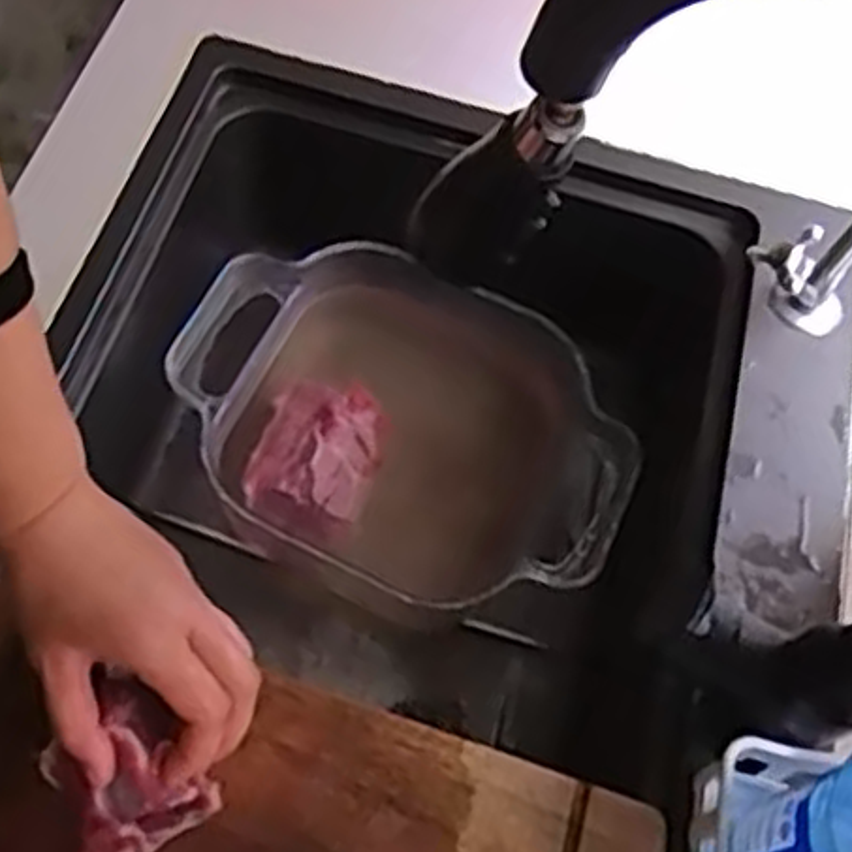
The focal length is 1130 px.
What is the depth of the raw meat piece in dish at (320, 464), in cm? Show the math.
Edges: (354, 384), (289, 532)
Actual size ≈ 11.3 cm
Size in pixels = √((354 - 289)² + (532 - 384)²) = 162 px
Depth = focal length × actual size / size in pixels = 1130 × 11.3 / 162 = 78.8 cm
